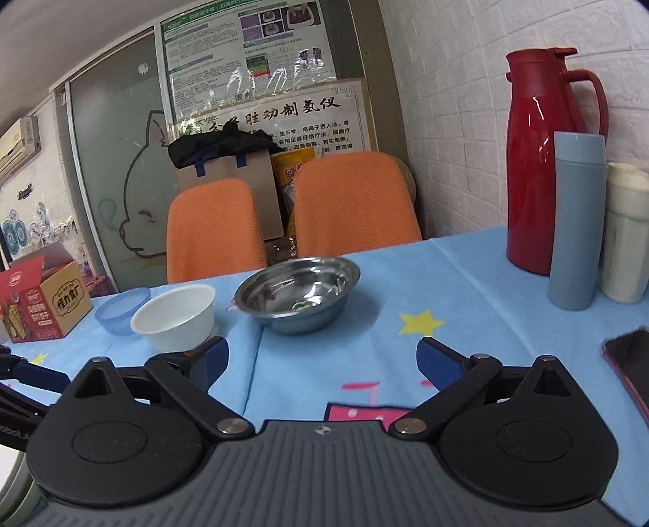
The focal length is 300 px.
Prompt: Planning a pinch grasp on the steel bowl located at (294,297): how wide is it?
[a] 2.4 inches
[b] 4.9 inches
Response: [b] 4.9 inches

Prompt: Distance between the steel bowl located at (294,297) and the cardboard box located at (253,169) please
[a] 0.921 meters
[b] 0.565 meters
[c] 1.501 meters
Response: [a] 0.921 meters

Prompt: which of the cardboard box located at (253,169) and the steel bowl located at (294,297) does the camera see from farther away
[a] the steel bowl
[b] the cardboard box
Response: [b] the cardboard box

